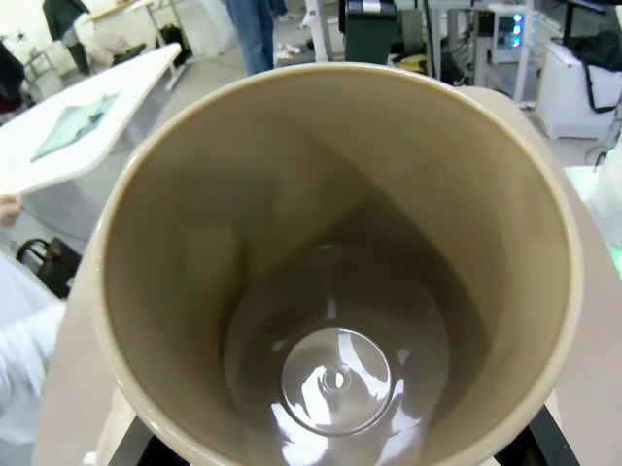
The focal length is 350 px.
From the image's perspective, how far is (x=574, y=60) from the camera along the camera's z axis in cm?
127.6

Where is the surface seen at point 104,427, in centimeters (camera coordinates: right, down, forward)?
(-18.9, 17.4, 25.2)

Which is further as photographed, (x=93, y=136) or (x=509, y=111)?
(x=93, y=136)

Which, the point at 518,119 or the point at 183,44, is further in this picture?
the point at 183,44

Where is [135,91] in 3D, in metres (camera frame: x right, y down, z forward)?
(-0.456, -0.383, 0.788)

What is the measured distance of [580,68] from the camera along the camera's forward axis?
4.133ft

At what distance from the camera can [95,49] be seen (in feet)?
8.798

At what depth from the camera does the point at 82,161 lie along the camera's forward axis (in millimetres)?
638

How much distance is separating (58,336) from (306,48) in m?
1.977

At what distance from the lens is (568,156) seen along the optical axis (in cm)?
159.4

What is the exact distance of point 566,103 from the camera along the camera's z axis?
4.837 feet

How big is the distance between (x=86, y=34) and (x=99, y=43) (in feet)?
2.211

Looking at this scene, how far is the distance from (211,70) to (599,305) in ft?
11.541

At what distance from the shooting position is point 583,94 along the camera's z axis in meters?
1.380

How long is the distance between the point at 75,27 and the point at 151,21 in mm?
1434

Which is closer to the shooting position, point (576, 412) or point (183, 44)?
point (576, 412)

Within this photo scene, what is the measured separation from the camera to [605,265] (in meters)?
0.259
